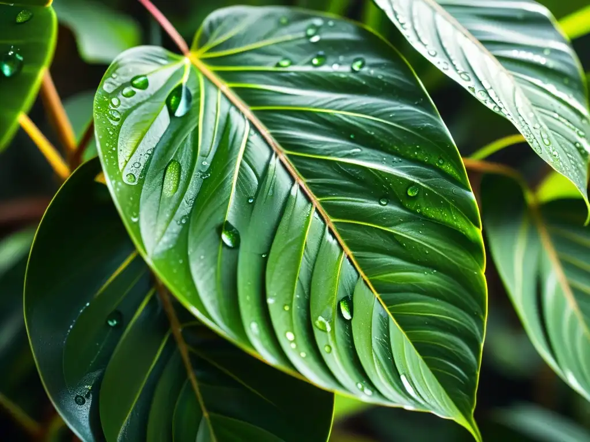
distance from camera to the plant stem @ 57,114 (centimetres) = 21.5
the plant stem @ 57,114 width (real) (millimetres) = 6
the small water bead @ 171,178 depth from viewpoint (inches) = 5.9
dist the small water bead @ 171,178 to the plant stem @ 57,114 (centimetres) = 8.9
